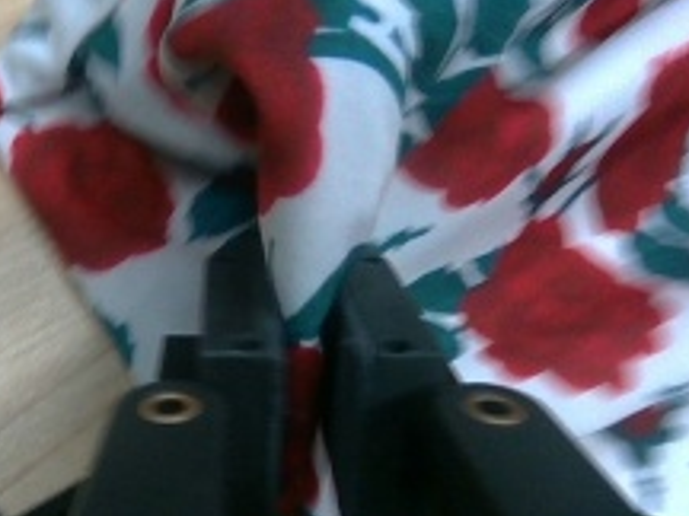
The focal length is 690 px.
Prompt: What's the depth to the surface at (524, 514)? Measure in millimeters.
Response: The camera is 58 mm from the surface at (524, 514).

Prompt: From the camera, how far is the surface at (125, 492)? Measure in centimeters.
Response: Roughly 5.6 cm.

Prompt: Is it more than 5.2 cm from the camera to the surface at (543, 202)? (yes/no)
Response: yes

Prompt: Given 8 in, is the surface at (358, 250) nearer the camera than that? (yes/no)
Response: yes

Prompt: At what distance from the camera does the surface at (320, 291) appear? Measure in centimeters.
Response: About 8.6 cm.

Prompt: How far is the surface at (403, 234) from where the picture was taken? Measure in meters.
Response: 0.105 m from the camera.

